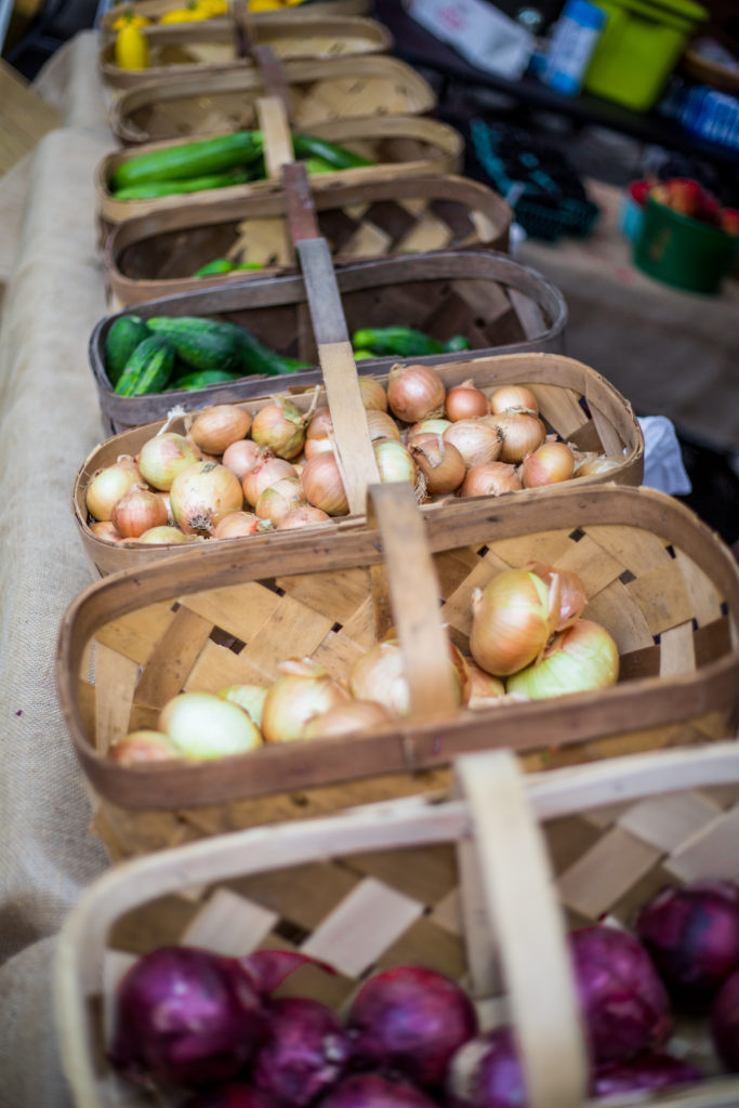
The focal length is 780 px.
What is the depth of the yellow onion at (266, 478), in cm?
116.1
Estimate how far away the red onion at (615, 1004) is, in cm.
63.3
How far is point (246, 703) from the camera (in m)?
0.884
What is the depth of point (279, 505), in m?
1.102
